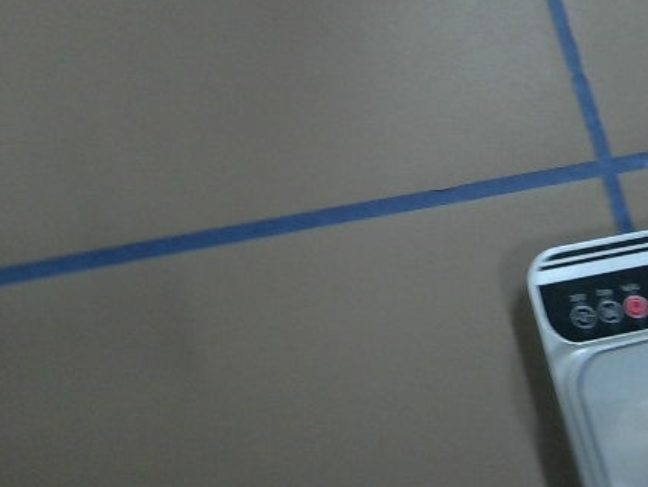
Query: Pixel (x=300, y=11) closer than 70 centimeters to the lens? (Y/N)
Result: Y.
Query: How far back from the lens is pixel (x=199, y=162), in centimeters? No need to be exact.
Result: Maybe 40 centimeters.
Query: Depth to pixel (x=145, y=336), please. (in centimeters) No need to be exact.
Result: About 38 centimeters.
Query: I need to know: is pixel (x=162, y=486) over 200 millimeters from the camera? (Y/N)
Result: Y.
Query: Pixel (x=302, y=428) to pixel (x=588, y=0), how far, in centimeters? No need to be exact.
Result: That's roughly 31 centimeters.
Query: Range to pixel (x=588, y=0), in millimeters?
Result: That's 420 millimeters.
